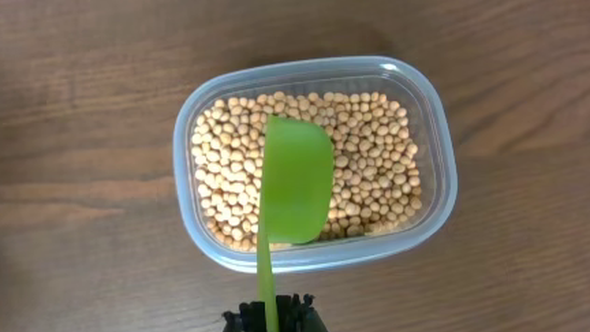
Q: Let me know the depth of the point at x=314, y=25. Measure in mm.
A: The point at x=314, y=25 has a depth from the camera of 358mm.
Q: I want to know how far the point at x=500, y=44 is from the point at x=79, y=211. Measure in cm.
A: The vector from the point at x=500, y=44 to the point at x=79, y=211 has a length of 34.9cm.
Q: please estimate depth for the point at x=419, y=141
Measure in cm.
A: From the lens, the point at x=419, y=141 is about 28.4cm away.
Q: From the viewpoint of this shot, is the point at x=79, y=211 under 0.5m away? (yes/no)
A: yes
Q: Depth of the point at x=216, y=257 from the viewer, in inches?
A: From where the picture was taken, the point at x=216, y=257 is about 9.5in away.
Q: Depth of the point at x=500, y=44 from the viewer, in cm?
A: The z-distance from the camera to the point at x=500, y=44 is 37.0cm.
